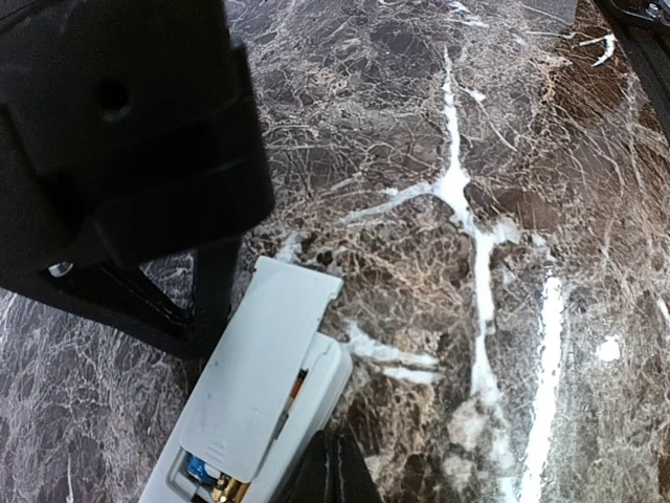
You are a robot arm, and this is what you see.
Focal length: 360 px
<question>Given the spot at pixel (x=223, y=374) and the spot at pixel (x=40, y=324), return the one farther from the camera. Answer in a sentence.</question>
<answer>Of the spot at pixel (x=223, y=374) and the spot at pixel (x=40, y=324), the one farther from the camera is the spot at pixel (x=40, y=324).</answer>
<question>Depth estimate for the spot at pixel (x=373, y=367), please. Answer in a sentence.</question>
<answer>The spot at pixel (x=373, y=367) is at a depth of 105 millimetres.</answer>
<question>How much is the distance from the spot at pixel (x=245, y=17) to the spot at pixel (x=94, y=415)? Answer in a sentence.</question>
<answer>The actual distance between the spot at pixel (x=245, y=17) and the spot at pixel (x=94, y=415) is close to 297 millimetres.</answer>
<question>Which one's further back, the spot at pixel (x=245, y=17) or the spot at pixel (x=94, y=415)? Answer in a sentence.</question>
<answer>Comparing how far the spot at pixel (x=245, y=17) and the spot at pixel (x=94, y=415) are from the camera, the farther is the spot at pixel (x=245, y=17).</answer>
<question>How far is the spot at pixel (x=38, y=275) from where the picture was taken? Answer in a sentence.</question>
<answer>Seen from the camera, the spot at pixel (x=38, y=275) lies at a depth of 58 millimetres.</answer>
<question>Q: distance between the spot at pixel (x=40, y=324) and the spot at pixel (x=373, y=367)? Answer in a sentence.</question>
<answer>The real-world distance between the spot at pixel (x=40, y=324) and the spot at pixel (x=373, y=367) is approximately 174 millimetres.</answer>
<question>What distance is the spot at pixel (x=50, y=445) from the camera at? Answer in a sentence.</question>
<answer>The camera is separated from the spot at pixel (x=50, y=445) by 115 millimetres.</answer>
